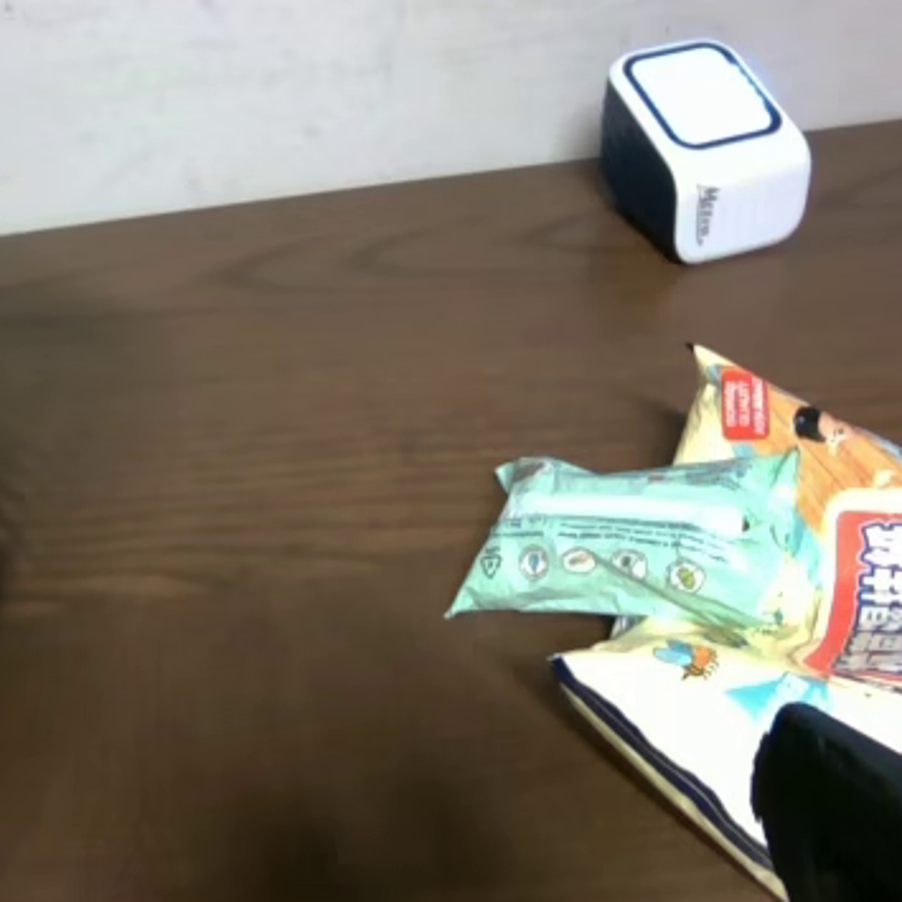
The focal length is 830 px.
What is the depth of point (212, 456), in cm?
40.9
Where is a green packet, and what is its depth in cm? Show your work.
Position in the image: (664, 542)
Edges: (479, 554), (799, 545)
Span in pixels = sqrt((799 - 479)^2 + (554 - 545)^2) = 320 px
Physical span: about 10.9 cm
Distance from the camera = focal length * physical span / span in pixels = 830 * 10.9 / 320 = 28.3 cm
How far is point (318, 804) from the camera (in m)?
0.279
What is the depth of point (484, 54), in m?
0.546
